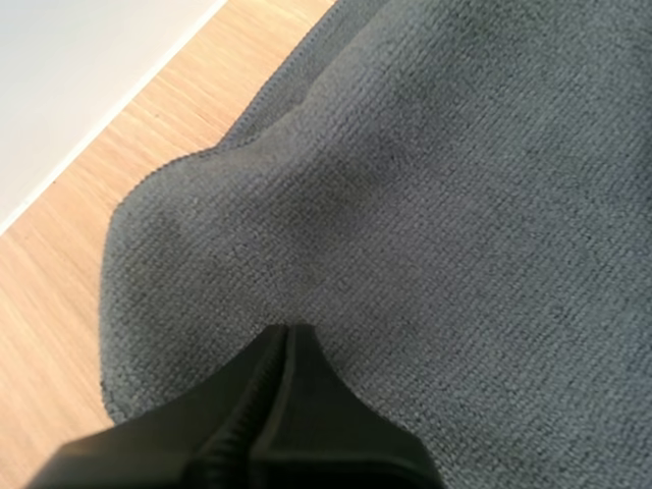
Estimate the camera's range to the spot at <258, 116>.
Close to 0.144 m.

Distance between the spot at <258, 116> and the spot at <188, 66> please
Looks like 0.036 m.

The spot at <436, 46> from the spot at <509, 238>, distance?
Best guess: 0.067 m.

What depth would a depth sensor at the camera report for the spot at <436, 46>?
Roughly 0.129 m from the viewpoint.

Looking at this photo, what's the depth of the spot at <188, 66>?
Its depth is about 0.151 m.

